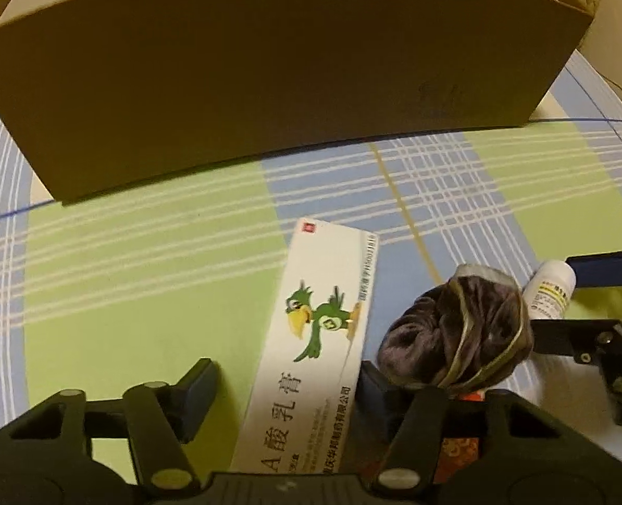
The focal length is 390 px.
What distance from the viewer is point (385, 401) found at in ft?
0.365

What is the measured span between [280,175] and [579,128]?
11.50 inches

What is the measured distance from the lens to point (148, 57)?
0.137m

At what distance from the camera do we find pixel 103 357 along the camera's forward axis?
161mm

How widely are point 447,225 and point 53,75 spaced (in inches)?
8.46

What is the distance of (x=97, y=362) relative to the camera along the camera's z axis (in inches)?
6.26

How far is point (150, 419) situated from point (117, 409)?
1.4cm

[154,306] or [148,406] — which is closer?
[148,406]

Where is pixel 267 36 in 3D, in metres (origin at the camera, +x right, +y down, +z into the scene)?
(-0.017, -0.093, 0.149)

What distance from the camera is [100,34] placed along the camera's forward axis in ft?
0.385

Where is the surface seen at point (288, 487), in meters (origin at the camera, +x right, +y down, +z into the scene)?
(-0.003, 0.040, 0.058)

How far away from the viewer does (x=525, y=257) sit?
21.4 cm

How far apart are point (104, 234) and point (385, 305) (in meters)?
0.153

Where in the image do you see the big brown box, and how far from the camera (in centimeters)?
(270,73), 16.8 centimeters

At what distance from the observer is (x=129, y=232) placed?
0.193 meters

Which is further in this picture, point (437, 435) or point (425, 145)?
point (425, 145)

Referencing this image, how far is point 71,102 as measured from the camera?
139 millimetres

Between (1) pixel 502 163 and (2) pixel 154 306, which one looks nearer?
(2) pixel 154 306

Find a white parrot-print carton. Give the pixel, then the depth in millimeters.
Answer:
(322, 339), 156 millimeters
